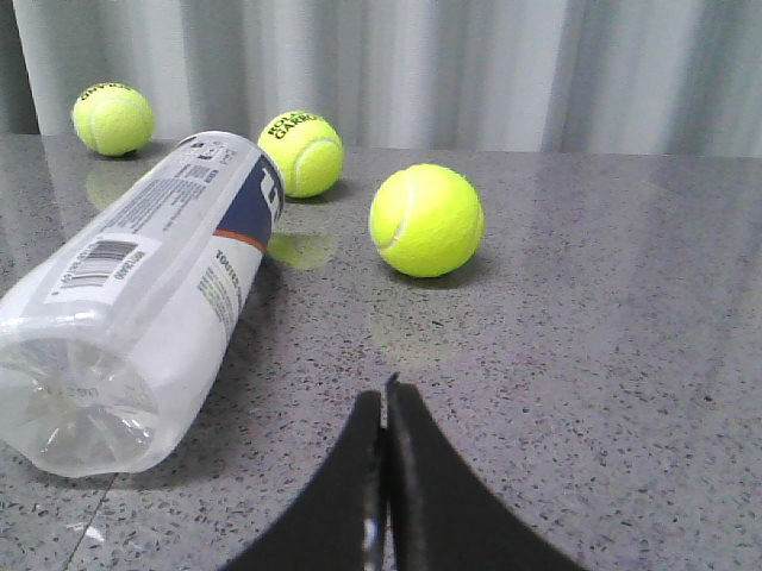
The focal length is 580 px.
### From the wrist cam's point of view, where is the Wilson tennis ball near (x=303, y=143) relative to the gripper's aim, horizontally and vertically?
1) left: 0.061 metres, then up: 0.008 metres
2) right: 0.061 metres, then up: 0.008 metres
1)

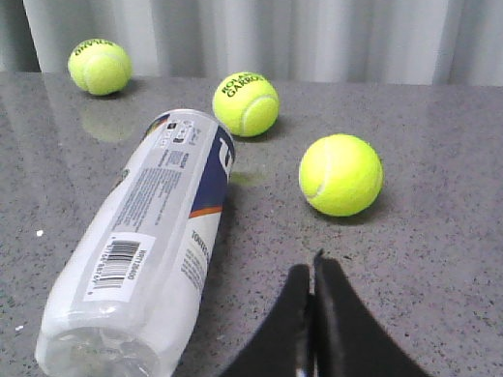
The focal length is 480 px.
### From the wrist cam's point of view, where is the tennis can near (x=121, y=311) relative to the gripper's aim, horizontally and vertically?
1) left: 0.089 metres, then down: 0.068 metres
2) right: 0.089 metres, then up: 0.068 metres
3) right: 0.089 metres, then down: 0.068 metres
4) left: 0.089 metres, then up: 0.068 metres
1)

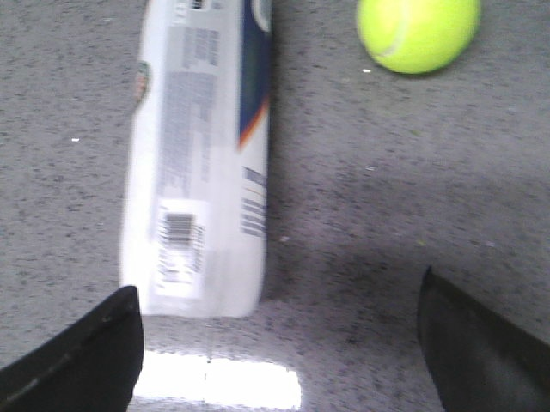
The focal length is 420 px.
### From the wrist cam's point of view, where is the plain yellow-green ball relative to the gripper's aim, horizontally and vertically?
1) right: 0.074 metres, then down: 0.071 metres
2) left: 0.074 metres, then down: 0.071 metres
3) left: 0.074 metres, then up: 0.071 metres
4) right: 0.074 metres, then up: 0.071 metres
4)

